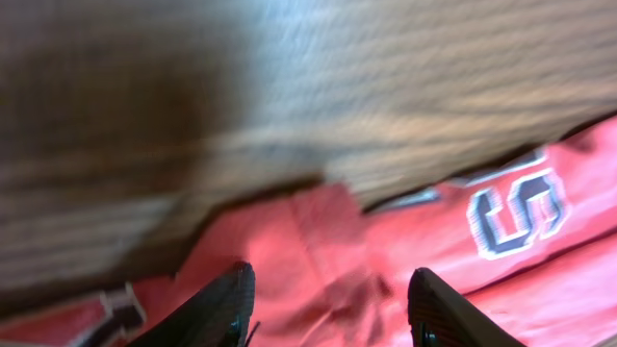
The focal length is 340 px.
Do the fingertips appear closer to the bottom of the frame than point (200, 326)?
No.
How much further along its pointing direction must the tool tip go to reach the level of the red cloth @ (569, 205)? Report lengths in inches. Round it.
3 inches.
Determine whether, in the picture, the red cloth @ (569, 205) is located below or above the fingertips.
Above.
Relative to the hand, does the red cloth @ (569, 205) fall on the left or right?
Right.
